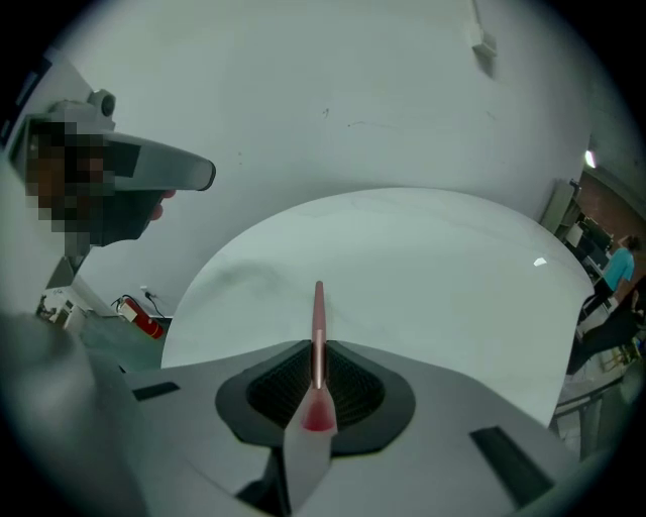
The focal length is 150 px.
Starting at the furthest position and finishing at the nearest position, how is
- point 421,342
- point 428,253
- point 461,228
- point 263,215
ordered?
point 263,215 → point 461,228 → point 428,253 → point 421,342

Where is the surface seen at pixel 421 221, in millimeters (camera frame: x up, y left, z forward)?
(85, -199, 266)

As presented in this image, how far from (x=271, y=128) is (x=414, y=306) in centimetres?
47.5

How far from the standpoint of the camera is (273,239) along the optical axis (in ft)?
0.854

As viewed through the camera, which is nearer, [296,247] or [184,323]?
[184,323]

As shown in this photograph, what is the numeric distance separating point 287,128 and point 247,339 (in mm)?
451

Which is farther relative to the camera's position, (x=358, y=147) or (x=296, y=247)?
(x=358, y=147)

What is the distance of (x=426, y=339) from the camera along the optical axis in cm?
12.0

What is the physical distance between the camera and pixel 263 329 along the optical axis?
0.144 meters

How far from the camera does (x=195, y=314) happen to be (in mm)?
159

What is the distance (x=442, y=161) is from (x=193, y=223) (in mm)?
870

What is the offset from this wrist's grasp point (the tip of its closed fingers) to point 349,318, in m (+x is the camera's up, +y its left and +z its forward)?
(-0.001, -0.036, 0.040)

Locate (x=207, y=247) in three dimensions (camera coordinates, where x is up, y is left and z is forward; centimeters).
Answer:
(6.6, 44.6, 52.1)

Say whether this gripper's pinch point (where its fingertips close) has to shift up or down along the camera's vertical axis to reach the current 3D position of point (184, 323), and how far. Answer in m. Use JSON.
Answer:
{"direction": "down", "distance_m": 0.022}

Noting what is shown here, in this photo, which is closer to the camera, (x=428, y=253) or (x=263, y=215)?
(x=428, y=253)

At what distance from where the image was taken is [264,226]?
0.300 m

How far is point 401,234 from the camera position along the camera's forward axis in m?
0.238

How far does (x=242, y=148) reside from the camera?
32.5cm

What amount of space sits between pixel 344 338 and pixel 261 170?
1.471 feet

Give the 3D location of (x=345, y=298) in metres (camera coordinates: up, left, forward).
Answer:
(-0.037, -0.027, 0.163)

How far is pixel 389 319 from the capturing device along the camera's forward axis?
0.140 m

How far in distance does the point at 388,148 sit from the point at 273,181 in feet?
1.107

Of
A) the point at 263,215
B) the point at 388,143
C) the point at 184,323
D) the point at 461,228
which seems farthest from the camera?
the point at 263,215

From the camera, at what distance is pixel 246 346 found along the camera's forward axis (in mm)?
132

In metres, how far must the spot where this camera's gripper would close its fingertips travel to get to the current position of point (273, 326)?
0.059

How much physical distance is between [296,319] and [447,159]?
24.28 inches

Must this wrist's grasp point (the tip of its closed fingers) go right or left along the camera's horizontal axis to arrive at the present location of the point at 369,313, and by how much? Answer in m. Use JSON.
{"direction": "right", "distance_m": 0.057}
